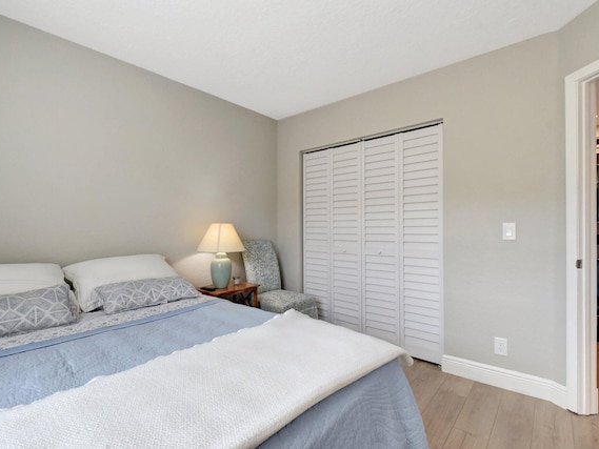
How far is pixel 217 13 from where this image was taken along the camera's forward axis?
71.5 inches

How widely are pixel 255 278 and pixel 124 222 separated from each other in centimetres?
131

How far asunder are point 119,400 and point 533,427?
2.13m

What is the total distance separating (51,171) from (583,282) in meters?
3.40

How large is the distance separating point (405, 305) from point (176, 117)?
2.59 m

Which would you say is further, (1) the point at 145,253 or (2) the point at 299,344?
(1) the point at 145,253

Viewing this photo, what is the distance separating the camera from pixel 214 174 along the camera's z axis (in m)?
3.00

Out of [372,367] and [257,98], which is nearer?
[372,367]

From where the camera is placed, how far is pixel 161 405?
79 cm

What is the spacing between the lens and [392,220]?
273cm

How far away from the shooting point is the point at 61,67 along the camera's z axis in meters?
2.11

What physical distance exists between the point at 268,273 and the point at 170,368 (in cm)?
231

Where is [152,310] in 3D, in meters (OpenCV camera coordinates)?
(-0.89, 0.52, 1.88)

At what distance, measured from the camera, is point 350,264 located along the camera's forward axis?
3.06m

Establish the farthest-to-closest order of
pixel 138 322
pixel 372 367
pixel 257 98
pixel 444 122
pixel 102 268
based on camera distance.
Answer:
pixel 257 98 > pixel 444 122 > pixel 102 268 > pixel 138 322 > pixel 372 367

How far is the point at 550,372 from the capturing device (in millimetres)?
1974

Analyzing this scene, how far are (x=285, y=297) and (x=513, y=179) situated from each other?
2101 millimetres

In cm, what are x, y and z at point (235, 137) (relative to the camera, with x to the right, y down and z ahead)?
(-66, -90, 320)

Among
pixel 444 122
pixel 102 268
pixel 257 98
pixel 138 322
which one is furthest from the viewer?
pixel 257 98

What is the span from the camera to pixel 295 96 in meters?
2.96

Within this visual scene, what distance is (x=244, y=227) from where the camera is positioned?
3289 millimetres

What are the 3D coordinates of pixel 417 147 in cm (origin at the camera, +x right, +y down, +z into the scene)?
(100, -65, 259)

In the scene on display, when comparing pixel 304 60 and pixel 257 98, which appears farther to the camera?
pixel 257 98
